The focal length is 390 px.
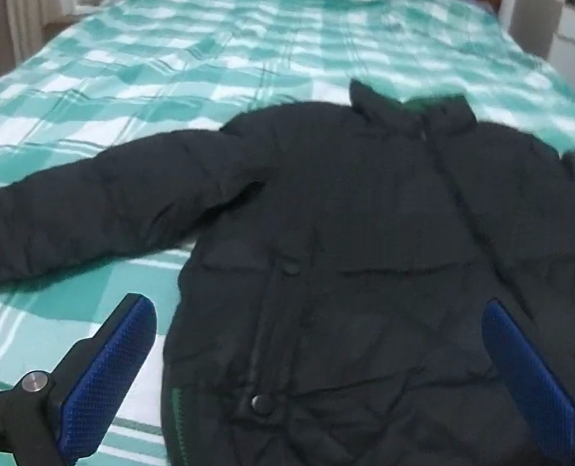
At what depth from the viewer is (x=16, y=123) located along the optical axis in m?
0.505

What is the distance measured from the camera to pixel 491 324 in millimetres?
98

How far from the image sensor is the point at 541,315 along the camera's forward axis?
249 millimetres

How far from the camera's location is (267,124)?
48.7 cm

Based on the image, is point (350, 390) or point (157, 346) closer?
point (350, 390)

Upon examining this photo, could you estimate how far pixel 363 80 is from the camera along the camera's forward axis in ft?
2.403

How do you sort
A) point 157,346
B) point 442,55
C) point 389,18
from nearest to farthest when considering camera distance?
point 157,346 → point 442,55 → point 389,18

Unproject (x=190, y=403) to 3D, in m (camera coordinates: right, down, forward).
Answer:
(-0.059, 0.103, 0.214)

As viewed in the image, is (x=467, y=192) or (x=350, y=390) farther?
(x=467, y=192)

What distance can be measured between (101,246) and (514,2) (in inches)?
88.22

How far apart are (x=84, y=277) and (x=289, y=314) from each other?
18.7 cm

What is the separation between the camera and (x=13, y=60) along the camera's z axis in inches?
63.21

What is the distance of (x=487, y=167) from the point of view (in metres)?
0.446

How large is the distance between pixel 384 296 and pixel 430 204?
0.480 ft

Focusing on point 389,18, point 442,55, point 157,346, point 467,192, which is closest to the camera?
point 157,346

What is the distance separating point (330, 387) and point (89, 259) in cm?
23.3

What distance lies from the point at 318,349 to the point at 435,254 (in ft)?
0.453

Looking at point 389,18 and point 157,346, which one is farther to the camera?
point 389,18

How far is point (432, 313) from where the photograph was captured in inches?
10.23

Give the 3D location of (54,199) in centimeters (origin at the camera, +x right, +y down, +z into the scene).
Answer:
(-24.5, -2.8, 35.4)

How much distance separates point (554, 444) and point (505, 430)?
0.175 metres

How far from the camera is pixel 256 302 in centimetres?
27.4

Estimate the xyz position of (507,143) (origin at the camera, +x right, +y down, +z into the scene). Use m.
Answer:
(0.325, -0.126, 0.498)
